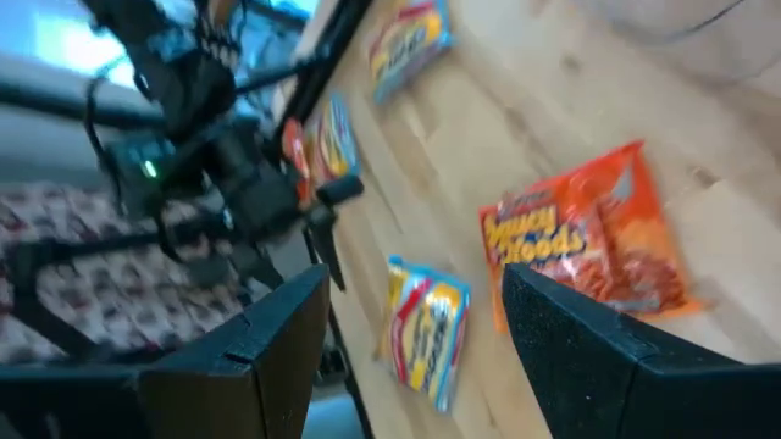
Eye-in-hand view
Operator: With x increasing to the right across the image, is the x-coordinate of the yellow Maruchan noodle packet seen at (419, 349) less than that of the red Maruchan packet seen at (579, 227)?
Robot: Yes.
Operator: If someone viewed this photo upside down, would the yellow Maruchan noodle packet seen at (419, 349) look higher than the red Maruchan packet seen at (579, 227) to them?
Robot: Yes.
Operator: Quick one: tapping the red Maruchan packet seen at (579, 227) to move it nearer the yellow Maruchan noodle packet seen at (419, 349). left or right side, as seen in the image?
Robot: Right.
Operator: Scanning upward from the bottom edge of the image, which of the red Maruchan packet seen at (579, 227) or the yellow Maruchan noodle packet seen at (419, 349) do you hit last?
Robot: The red Maruchan packet.
